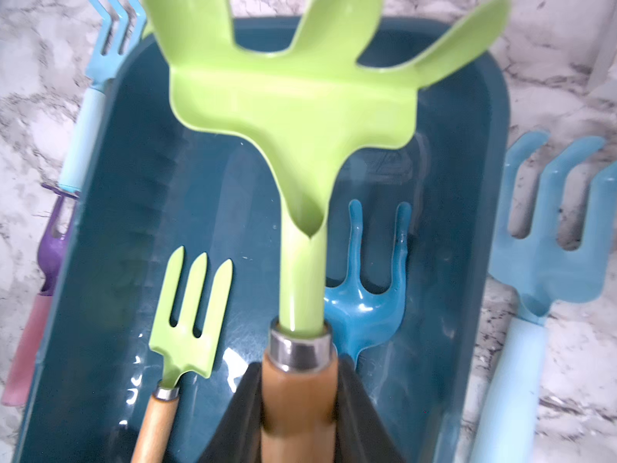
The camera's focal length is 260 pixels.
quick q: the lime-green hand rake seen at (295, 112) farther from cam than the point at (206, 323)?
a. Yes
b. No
b

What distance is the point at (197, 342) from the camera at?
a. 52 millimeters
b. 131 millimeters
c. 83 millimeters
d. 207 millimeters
d

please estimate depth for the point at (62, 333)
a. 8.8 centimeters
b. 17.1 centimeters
b

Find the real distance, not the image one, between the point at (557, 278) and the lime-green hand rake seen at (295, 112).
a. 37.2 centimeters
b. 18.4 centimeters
b

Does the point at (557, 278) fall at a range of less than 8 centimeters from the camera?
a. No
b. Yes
a

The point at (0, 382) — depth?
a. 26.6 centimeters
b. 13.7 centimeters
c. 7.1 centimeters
a

